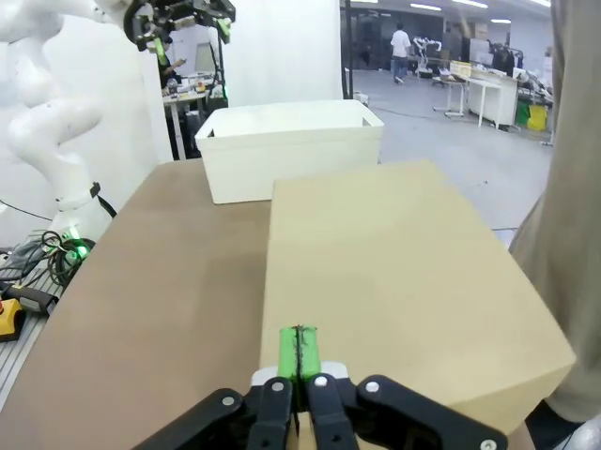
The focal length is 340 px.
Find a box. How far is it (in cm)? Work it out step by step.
Position in the image: (251, 145)
Opposite edges: (202, 158), (379, 141)
Size in pixels = √((379 - 202)² + (158 - 141)²) = 178 px
True size ≈ 33.1 cm
Depth = focal length · true size / size in pixels = 340 · 33.1 / 178 = 63.2 cm
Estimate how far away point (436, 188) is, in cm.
38.6
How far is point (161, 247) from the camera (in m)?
0.551
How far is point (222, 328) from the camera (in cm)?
39.7
